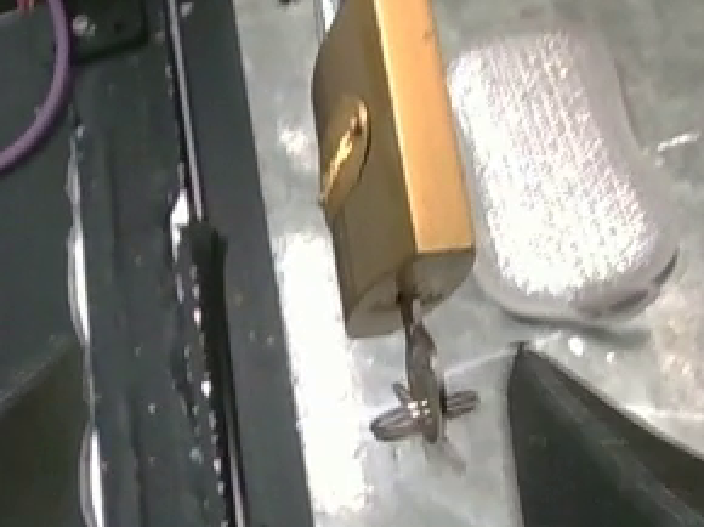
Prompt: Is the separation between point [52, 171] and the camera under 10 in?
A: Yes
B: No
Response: B

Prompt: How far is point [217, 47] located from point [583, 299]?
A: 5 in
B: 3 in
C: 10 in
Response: C

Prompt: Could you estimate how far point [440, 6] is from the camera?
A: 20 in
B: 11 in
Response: A

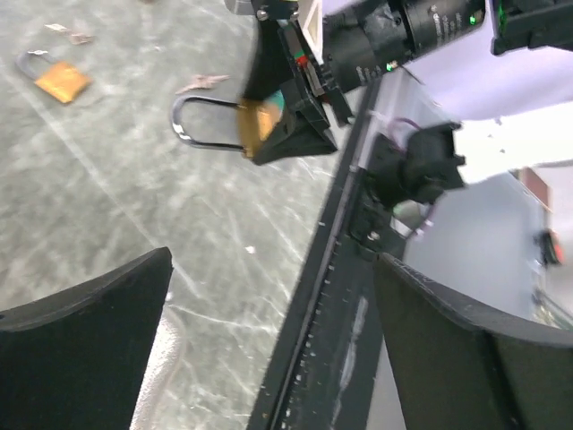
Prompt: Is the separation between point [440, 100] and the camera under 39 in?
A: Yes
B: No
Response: A

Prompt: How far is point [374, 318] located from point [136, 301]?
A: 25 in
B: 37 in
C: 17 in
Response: C

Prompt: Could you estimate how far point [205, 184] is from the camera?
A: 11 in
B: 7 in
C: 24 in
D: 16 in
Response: D

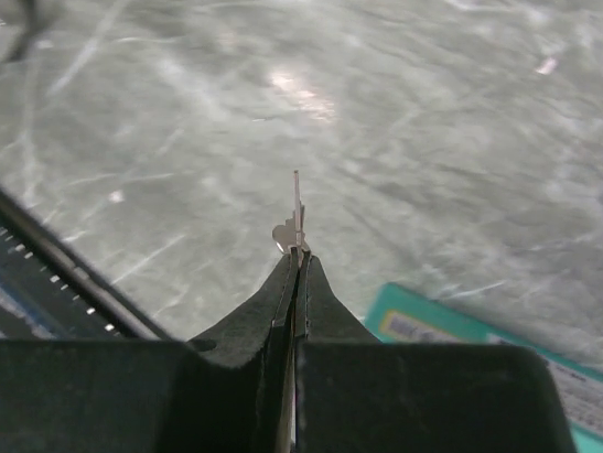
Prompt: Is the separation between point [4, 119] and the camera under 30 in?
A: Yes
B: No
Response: A

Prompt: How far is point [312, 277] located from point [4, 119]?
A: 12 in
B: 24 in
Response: A

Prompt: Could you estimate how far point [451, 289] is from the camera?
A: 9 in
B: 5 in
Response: A

